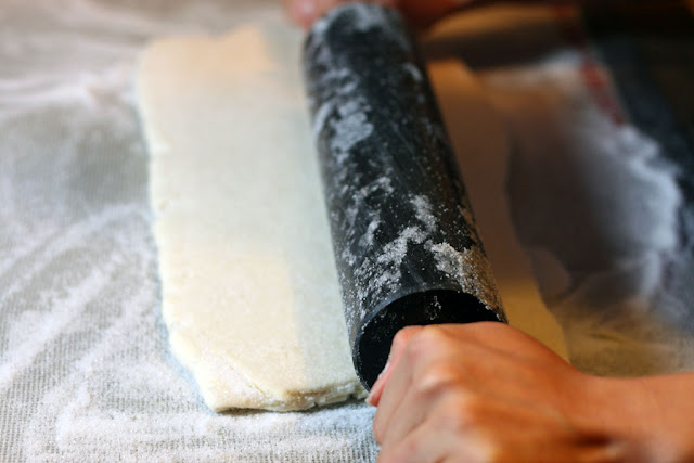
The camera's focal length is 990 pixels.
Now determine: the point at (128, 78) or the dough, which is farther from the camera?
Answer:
point at (128, 78)
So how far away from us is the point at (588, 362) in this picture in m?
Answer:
0.50
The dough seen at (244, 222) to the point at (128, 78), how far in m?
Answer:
0.19
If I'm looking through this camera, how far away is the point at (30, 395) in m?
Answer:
0.47
